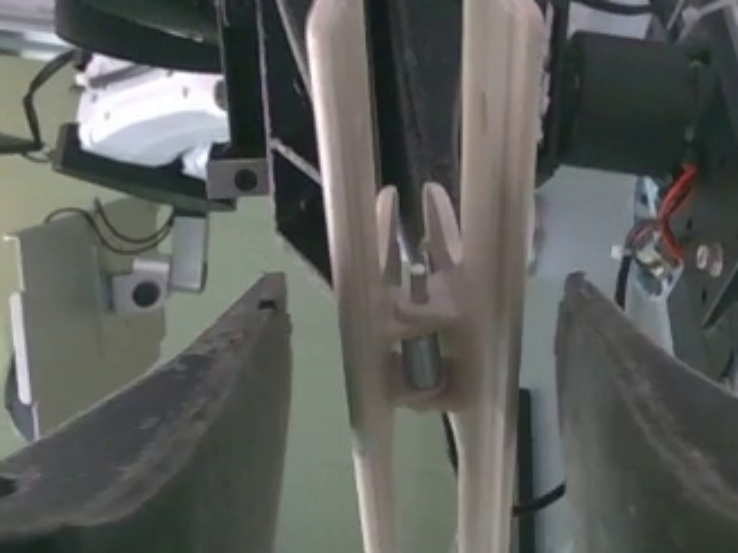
| pixel (554, 511) z-depth (inches) | 25.6 |
| estimated depth of pixel (402, 111) (inches) | 7.5 |
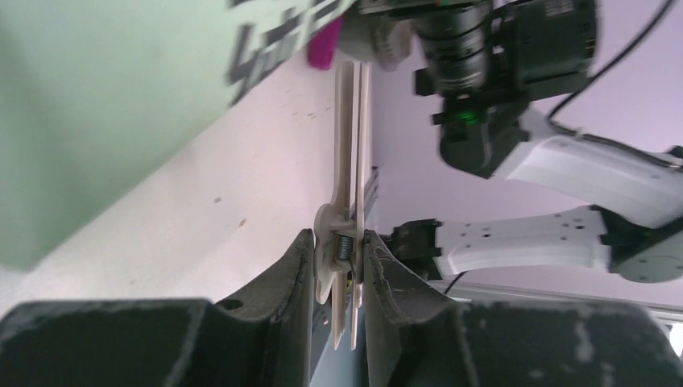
| pixel (353, 235) z-depth (inches) | 5.6 |
| estimated depth of pixel (288, 281) (inches) | 3.5 |
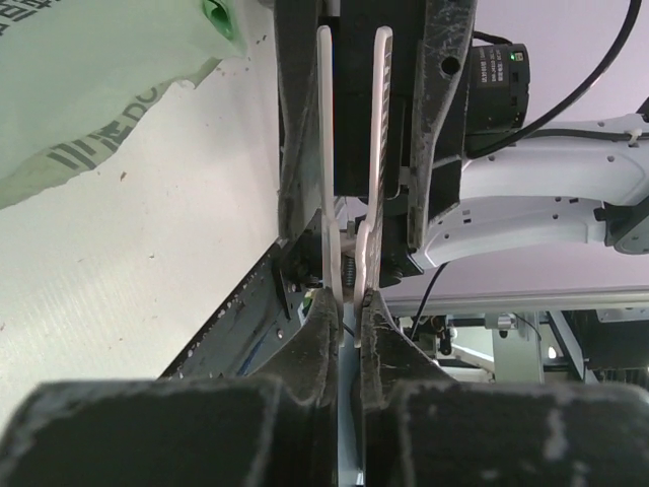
| pixel (561, 259) z-depth (inches) | 31.8 |
| estimated depth of pixel (54, 253) (inches) | 8.4 |
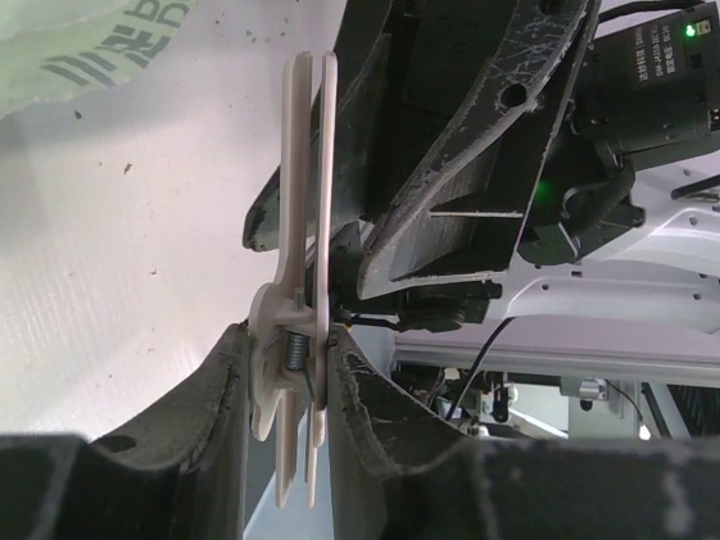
| pixel (340, 396) z-depth (inches) | 4.0 |
| estimated depth of pixel (271, 393) (inches) | 5.6 |
